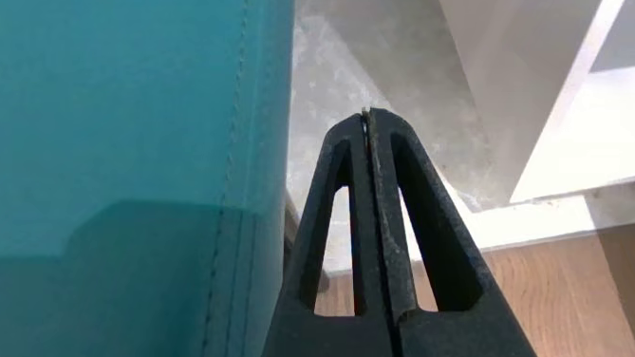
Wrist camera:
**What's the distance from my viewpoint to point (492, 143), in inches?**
approx. 31.3 inches

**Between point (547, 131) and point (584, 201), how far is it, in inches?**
approx. 7.4 inches

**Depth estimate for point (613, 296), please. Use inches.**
approx. 28.4 inches

